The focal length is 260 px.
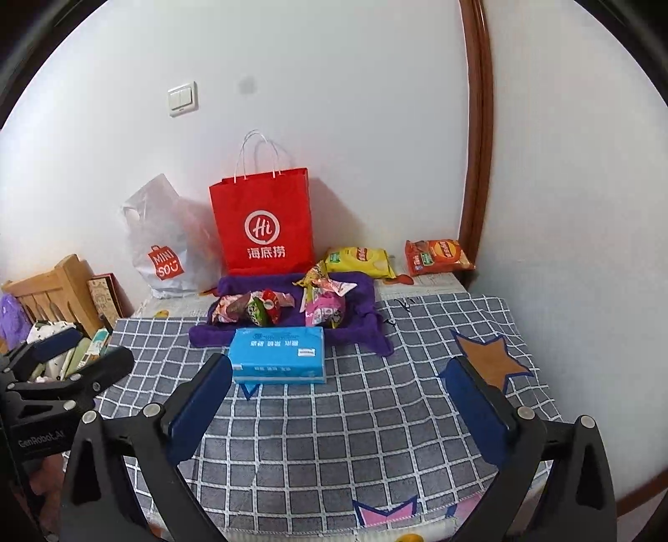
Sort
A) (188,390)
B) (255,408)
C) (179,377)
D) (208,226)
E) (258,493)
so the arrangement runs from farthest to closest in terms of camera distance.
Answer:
(208,226) > (179,377) > (255,408) > (258,493) > (188,390)

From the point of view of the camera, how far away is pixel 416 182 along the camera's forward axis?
2.148 ft

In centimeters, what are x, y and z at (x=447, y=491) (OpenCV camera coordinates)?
(13.8, 26.4, 22.5)

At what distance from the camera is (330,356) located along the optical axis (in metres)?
0.445

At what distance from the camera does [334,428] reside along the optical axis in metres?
0.318

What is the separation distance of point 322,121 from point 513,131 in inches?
18.88

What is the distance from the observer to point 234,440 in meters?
0.295

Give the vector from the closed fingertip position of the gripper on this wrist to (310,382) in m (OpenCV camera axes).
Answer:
(-0.046, 0.120, 0.258)

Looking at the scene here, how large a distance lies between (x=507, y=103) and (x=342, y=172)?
49.0 centimetres

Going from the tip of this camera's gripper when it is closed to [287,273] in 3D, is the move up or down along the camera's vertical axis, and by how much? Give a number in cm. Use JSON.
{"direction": "up", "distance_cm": 6.3}

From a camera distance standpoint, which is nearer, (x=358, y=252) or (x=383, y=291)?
(x=383, y=291)

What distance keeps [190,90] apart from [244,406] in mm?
740

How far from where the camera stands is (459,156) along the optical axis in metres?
0.615

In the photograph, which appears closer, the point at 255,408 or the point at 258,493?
the point at 258,493

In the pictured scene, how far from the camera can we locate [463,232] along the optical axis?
0.724 meters

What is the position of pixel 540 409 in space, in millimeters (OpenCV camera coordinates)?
(344, 214, 298)

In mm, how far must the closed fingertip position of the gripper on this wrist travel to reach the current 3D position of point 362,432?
251

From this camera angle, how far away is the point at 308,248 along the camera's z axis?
60.6cm

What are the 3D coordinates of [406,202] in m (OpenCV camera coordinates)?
(0.189, -0.228, 0.684)

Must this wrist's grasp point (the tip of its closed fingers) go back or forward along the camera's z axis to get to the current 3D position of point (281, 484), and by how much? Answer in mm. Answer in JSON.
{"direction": "forward", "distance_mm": 120}

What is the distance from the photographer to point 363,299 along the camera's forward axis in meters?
0.534

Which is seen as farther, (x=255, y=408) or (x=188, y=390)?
(x=255, y=408)

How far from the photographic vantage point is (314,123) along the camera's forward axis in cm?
54.8

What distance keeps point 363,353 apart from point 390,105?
0.591 meters

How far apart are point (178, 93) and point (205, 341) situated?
635mm

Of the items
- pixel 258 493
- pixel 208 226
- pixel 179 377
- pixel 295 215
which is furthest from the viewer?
pixel 208 226

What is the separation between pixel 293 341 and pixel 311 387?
8.0cm
